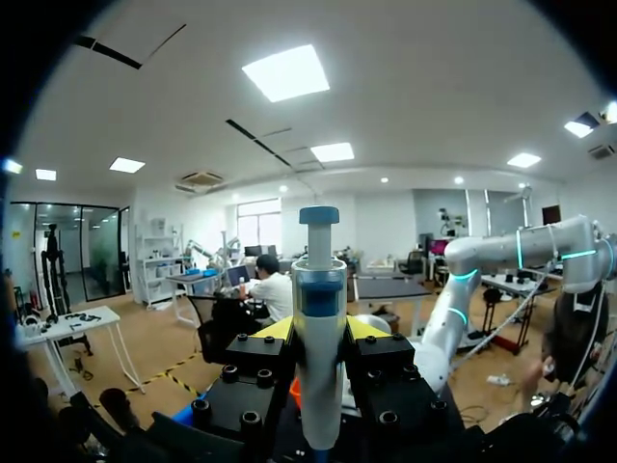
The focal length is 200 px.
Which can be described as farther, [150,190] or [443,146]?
[150,190]

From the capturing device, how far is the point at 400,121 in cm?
203.0

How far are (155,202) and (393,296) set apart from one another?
5.061 m

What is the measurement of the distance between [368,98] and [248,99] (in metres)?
1.202

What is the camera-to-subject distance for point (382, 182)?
14.647 ft

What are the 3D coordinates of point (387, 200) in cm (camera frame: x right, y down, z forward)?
(180.1, -107.2, 507.1)

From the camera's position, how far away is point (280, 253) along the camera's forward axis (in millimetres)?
5677

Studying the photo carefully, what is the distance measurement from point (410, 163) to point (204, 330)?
3.969 m

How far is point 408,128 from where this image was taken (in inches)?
85.79

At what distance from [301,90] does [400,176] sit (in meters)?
3.078

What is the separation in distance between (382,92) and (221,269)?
9.635 feet

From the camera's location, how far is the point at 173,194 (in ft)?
13.483

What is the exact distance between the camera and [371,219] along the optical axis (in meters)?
5.140

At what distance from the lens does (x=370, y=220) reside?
5147 millimetres

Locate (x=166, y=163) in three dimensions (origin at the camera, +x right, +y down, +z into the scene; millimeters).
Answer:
(-2519, -1291, 2527)

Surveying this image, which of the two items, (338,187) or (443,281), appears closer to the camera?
(443,281)

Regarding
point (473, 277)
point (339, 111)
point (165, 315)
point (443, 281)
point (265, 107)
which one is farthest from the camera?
point (443, 281)

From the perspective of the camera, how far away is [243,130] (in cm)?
214.1

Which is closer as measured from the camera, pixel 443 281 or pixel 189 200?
pixel 443 281

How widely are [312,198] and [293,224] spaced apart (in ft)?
2.917

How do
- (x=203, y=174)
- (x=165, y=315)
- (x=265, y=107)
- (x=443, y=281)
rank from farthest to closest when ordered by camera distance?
(x=443, y=281) → (x=203, y=174) → (x=165, y=315) → (x=265, y=107)

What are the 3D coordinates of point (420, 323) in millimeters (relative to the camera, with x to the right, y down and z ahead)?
(1410, 1132, 2401)

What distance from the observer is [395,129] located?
2.258m
